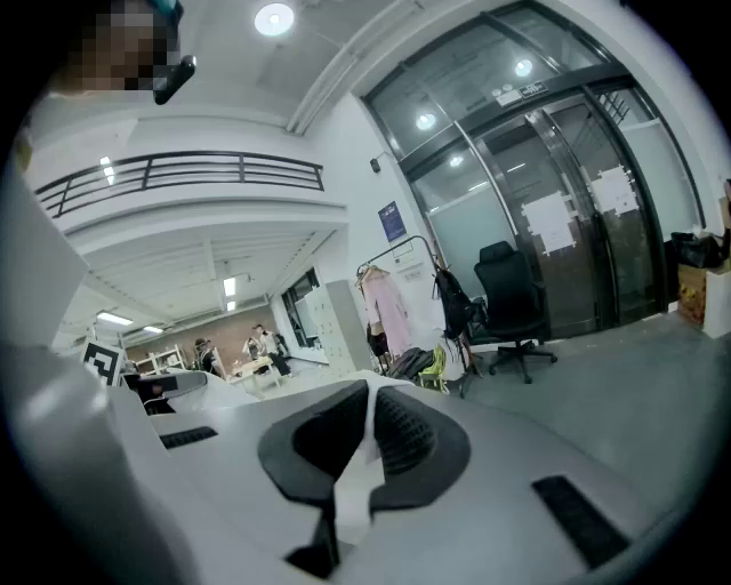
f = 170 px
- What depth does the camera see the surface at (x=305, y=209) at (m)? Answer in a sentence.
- The range from the camera to the surface at (x=305, y=209) is 2.15 meters.
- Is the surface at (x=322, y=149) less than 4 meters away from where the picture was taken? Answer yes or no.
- yes
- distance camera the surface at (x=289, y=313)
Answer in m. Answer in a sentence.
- The surface at (x=289, y=313) lies at roughly 5.02 meters from the camera.
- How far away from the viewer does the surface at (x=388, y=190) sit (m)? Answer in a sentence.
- The distance between the lens and the surface at (x=388, y=190) is 2.02 meters.
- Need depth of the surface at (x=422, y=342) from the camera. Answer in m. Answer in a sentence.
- The surface at (x=422, y=342) lies at roughly 2.26 meters from the camera.
